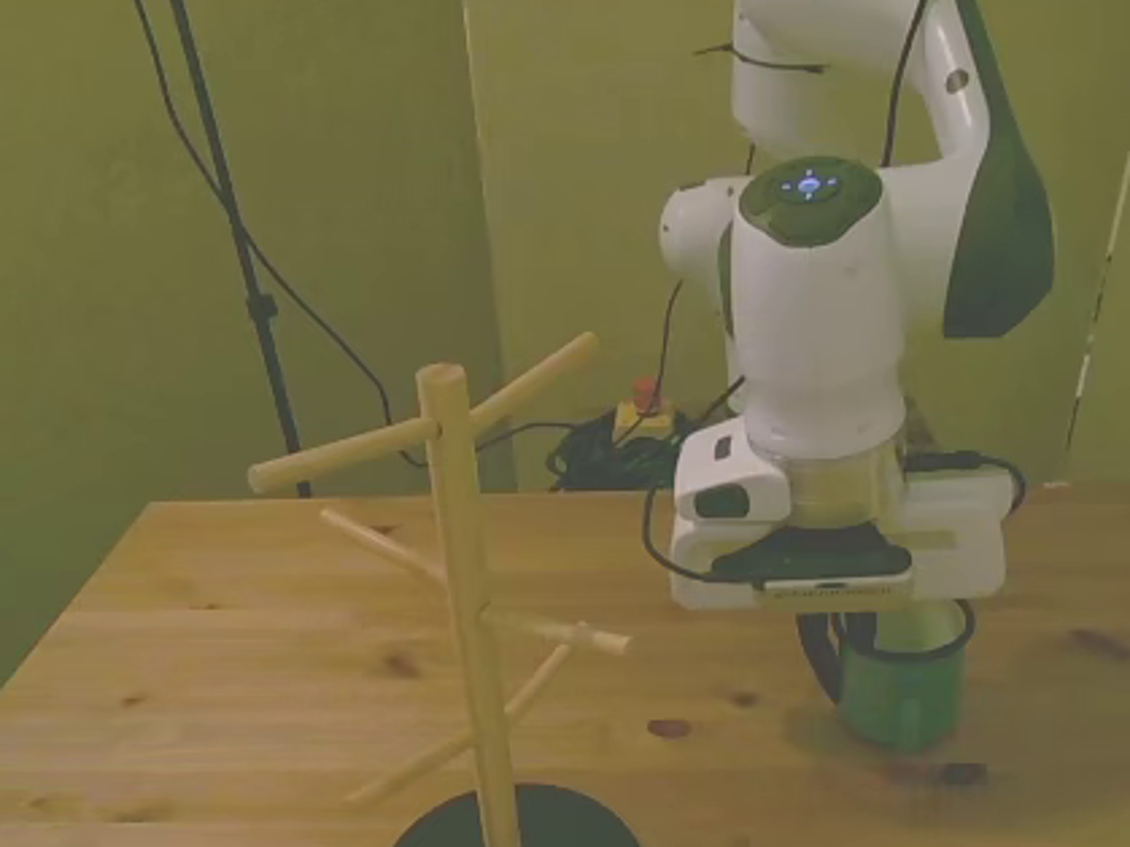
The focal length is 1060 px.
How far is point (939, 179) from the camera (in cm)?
56.4
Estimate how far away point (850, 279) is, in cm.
49.2
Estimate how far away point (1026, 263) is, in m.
0.554
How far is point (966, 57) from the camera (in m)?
0.603
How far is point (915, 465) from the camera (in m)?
0.589
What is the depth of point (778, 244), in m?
0.492
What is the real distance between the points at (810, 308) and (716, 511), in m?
0.136
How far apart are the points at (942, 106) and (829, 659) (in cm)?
33.8
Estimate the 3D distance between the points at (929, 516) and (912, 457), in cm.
3.5
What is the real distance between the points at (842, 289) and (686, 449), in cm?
15.8
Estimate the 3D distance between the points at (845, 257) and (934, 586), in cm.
22.3
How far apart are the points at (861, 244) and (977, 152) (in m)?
0.143
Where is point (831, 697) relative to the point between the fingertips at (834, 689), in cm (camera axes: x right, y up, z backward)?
-0.4, -0.4, 1.0
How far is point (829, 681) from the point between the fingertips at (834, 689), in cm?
2.2
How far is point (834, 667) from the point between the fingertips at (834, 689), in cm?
3.3
